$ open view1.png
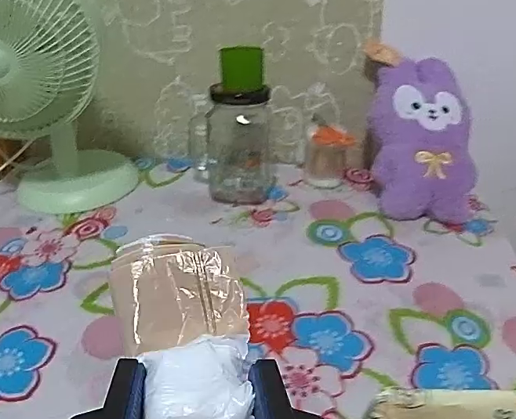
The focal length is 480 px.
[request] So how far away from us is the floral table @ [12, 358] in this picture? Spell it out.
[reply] thirty-five centimetres
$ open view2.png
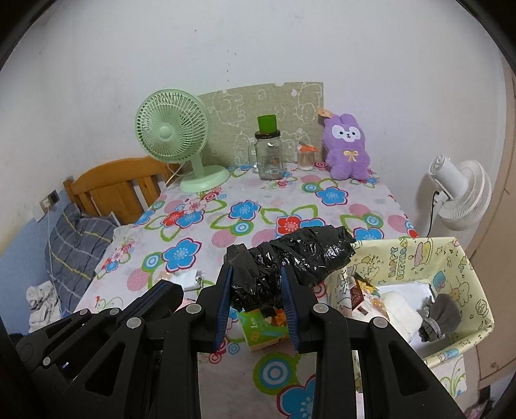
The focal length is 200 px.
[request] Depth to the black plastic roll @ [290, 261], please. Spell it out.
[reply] thirteen centimetres
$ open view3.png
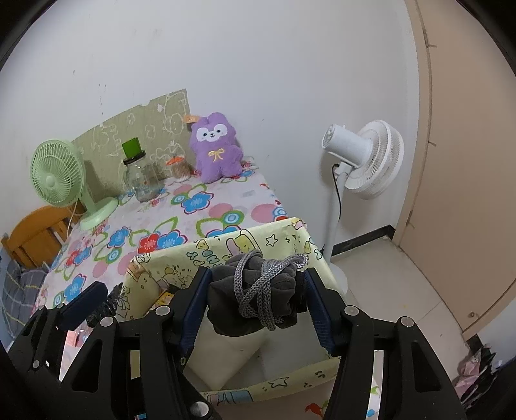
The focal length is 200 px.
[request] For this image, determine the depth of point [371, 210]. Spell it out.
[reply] one hundred one centimetres
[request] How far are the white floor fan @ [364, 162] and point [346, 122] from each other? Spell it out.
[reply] twenty-three centimetres
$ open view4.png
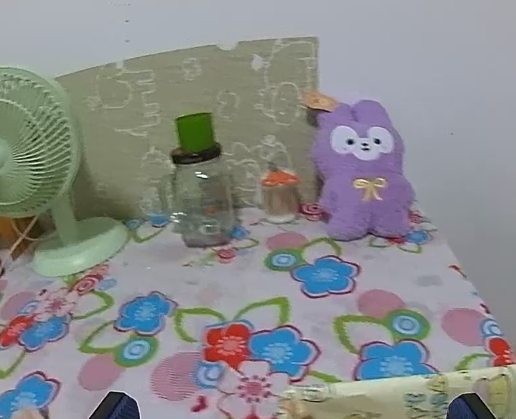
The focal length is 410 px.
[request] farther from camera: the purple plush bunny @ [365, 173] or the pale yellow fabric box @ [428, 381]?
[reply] the purple plush bunny
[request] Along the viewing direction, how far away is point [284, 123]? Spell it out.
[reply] sixty-six centimetres
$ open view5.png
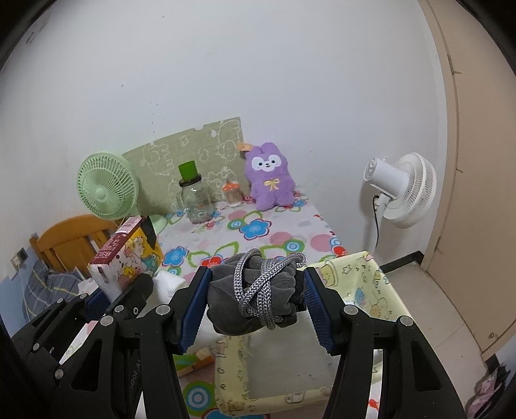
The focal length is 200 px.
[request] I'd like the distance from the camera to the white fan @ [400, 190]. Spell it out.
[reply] fifty-five centimetres
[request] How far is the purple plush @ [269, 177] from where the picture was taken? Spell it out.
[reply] fifty-seven centimetres
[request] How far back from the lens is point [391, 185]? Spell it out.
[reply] fifty-six centimetres
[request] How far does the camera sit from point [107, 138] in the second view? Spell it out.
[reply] sixty-seven centimetres
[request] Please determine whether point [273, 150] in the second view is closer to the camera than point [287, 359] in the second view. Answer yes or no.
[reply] no
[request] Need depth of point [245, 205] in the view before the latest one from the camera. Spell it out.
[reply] seventy-two centimetres
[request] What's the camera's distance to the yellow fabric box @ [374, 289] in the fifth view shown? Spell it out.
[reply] twenty centimetres
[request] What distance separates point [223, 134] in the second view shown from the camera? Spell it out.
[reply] sixty-five centimetres
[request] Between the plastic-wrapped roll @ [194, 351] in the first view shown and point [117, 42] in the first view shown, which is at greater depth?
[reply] point [117, 42] in the first view shown
